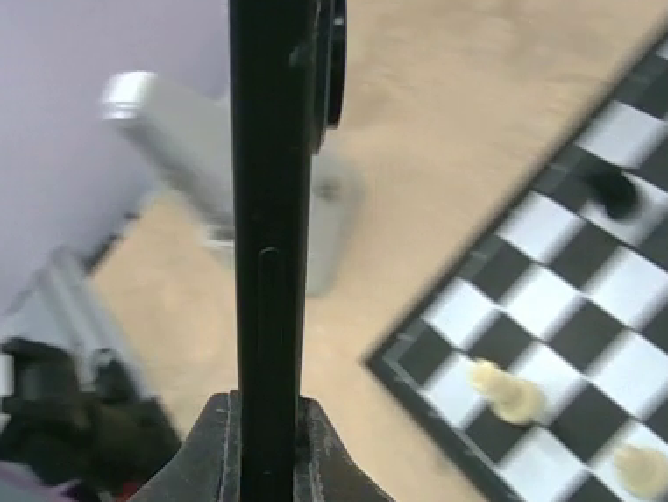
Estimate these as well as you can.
### Work out whether the spot at x=221, y=34 or the spot at x=532, y=188 is the more distant one.
the spot at x=221, y=34

### Depth to the spot at x=160, y=129, please. Write numbers in words.
four hundred eighty-three millimetres

### Find the depth of the spot at x=55, y=213. Write numbers in words.
seven hundred ninety-five millimetres

### Next, the distance between the spot at x=16, y=320 and the spot at x=55, y=406. Write numbers in words.
three hundred forty-five millimetres

### By how much does the camera's distance to the spot at x=16, y=320 exceed its distance to the spot at x=372, y=420? Write numbers in words.
three hundred six millimetres

### depth from camera for the spot at x=55, y=406
Write numbers in words.
five hundred eight millimetres

